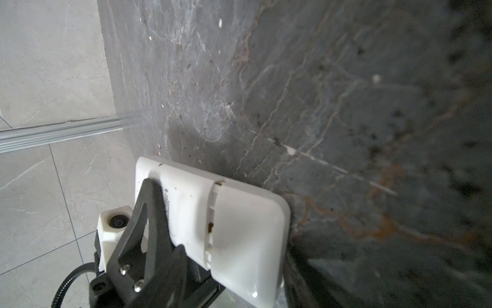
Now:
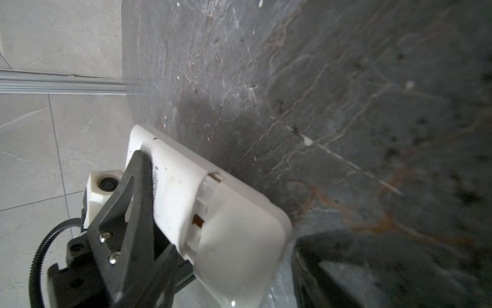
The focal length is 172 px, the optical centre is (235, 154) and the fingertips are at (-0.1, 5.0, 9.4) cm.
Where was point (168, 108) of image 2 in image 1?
[160, 136]
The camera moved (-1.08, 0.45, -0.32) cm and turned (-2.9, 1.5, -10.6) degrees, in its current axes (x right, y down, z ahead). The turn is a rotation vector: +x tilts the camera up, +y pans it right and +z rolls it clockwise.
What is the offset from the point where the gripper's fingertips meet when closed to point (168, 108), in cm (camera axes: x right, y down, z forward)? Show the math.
Match in image 1: (160, 136)
Lens distortion: small
Corrected for the turn = (160, 136) rotated by (2.9, -1.5, 10.6) degrees = (159, 113)
Disparity in x = 159 − 168 = -9 px, too small to triangulate
Depth by eye ≈ 22.4 cm
Right of the camera ≈ -8.7 cm
Down from the camera ≈ -5.6 cm
From the fingertips = (right, down, depth) − fingertips = (-8.7, -5.6, 22.4) − (-0.1, 5.0, 9.4) = (-8.6, -10.6, 13.0) cm
Between the fingers? no
